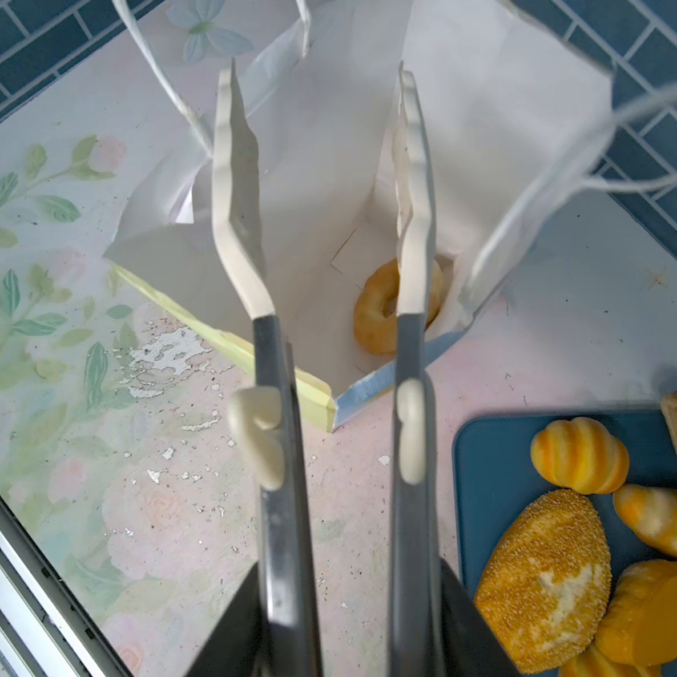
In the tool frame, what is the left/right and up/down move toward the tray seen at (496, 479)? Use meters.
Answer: The gripper should go 0.162 meters to the right and 0.199 meters down.
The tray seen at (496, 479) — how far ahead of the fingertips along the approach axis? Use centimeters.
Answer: Roughly 24.5 centimeters ahead of the tips.
